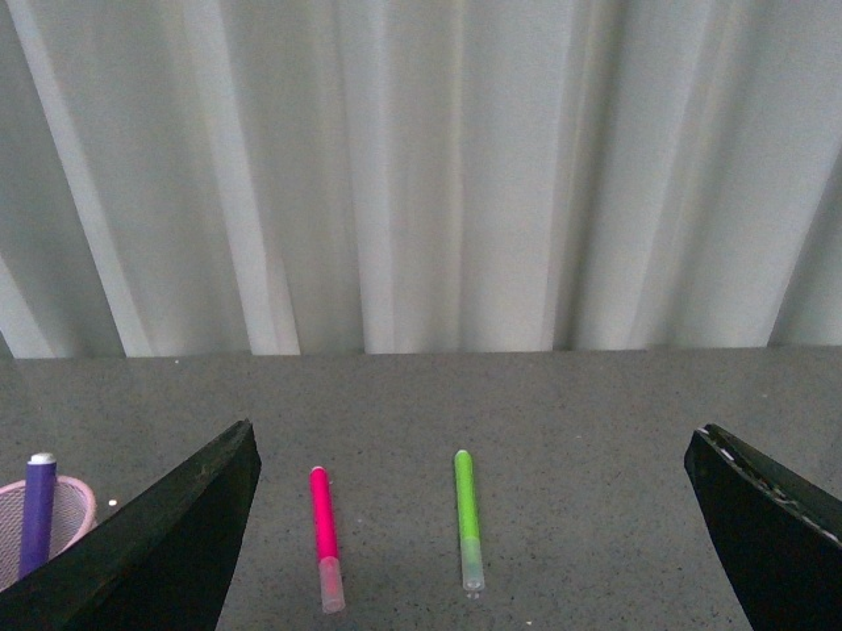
Can you tell which is nearer the fingertips, the purple pen seen at (42, 463) or the pink pen seen at (320, 485)? The purple pen.
